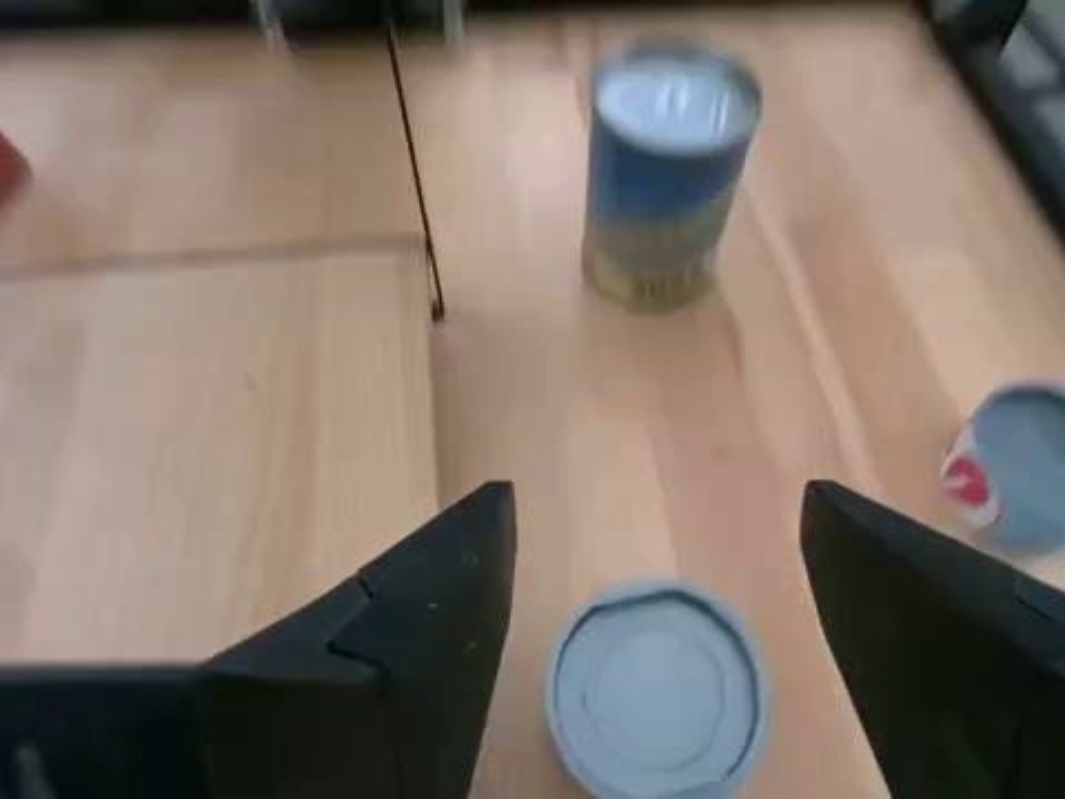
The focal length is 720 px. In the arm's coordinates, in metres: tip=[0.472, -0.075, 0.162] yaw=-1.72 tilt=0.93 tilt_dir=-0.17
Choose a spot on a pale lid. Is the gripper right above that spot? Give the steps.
Pale lid: pixel (660, 689)
Where the gripper would land: (622, 686)
Offset right in the picture ≈ 0.011 m
Offset up in the picture ≈ -0.001 m
Picture right, in the arm's axes = (cos(yaw), sin(yaw)) = (cos(-1.72), sin(-1.72)) = (-0.149, -0.989)
Picture up, in the arm's axes = (-sin(yaw), cos(yaw)) = (0.989, -0.149)
Move = offset right * picture right + offset up * picture up = 0.011 * (-0.149, -0.989) + (-0.001) * (0.989, -0.149) = (-0.003, -0.011) m
Goal = tip + move = (0.472, -0.075) + (-0.003, -0.011) = (0.469, -0.086) m
Distance to move = sqrt((-0.003)^2 + (-0.011)^2) = 0.011 m
Lined up (within 0.02 m)? 0.011 < 0.02, so yes
